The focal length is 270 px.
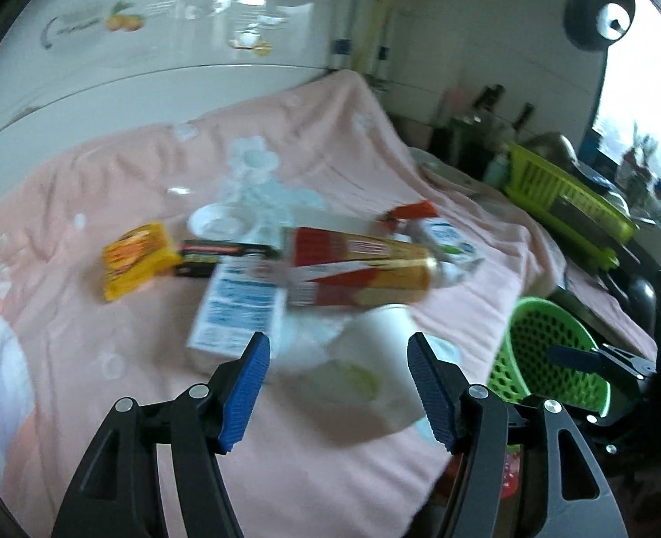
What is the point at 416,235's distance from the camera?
1.152ft

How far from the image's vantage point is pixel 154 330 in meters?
0.217

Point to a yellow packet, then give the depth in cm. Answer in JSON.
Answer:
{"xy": [137, 259], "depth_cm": 24.2}

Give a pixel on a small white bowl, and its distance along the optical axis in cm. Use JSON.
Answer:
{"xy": [217, 223], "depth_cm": 35.6}

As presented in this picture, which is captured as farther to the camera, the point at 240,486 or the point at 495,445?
the point at 240,486

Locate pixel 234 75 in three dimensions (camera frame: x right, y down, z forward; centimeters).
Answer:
(-17.4, -34.3, 37.6)

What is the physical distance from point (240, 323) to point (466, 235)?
393 mm

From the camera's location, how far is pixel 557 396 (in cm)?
36.1

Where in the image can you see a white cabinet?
[159,48]

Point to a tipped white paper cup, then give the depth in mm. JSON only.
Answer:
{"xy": [377, 363], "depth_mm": 178}

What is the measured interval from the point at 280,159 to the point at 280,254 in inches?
10.04

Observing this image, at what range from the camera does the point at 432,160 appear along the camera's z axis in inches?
26.11

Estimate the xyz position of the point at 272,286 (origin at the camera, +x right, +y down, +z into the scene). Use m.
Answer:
(-0.050, 0.015, 0.235)

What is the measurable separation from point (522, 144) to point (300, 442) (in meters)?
0.818

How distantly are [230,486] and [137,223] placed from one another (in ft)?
1.212

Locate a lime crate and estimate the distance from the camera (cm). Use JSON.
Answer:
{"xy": [567, 199], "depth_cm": 45.5}

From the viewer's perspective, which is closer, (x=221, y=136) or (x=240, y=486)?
(x=240, y=486)

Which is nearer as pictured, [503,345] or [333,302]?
[333,302]

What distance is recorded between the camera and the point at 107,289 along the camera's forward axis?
21.7cm

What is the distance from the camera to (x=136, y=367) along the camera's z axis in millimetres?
184

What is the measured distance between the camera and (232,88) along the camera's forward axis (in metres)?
0.389

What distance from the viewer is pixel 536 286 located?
0.399 metres

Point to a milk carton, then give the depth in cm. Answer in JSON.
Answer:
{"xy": [447, 243], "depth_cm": 32.6}
